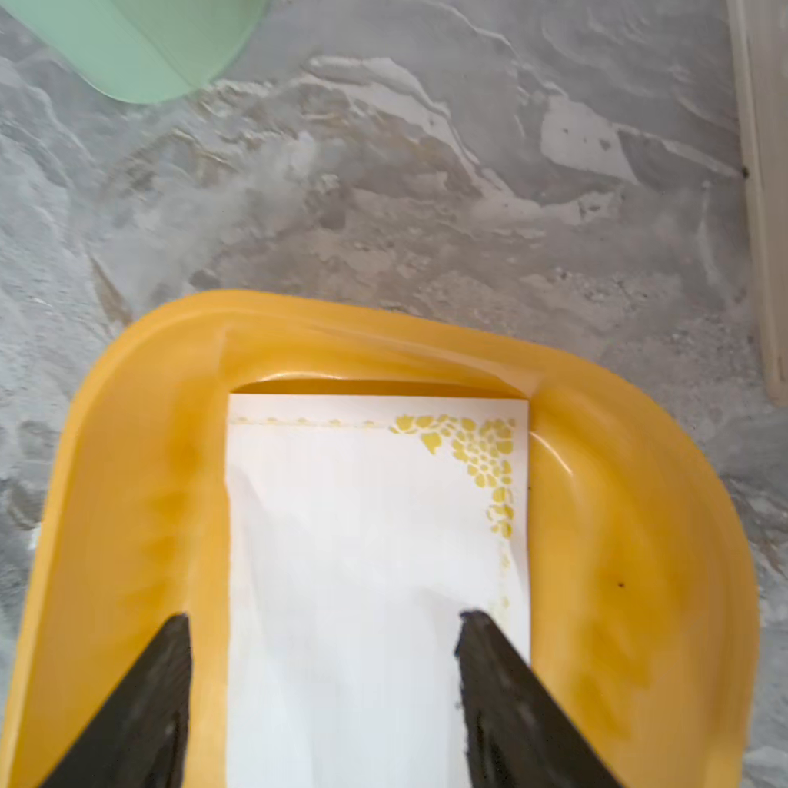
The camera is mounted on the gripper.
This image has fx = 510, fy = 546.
(1) Determine whether the stationery paper at pixel (378, 490) is within 4 cm of the end-effector fingertips.
Solution: nope
(2) how much left or right till im lined up with the shallow mustard-yellow plastic storage box at pixel (645, 621)
Measure in cm.
Solution: right 7.9
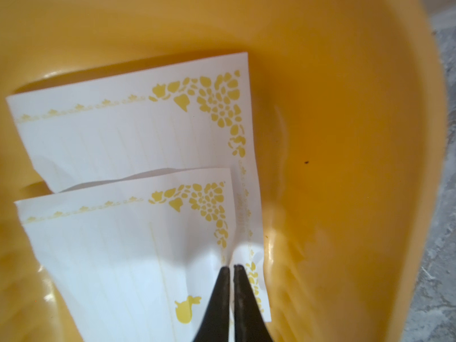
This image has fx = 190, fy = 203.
(3) Determine whether the stationery paper at pixel (133, 251) is within 9 cm of the end-effector fingertips.
Solution: yep
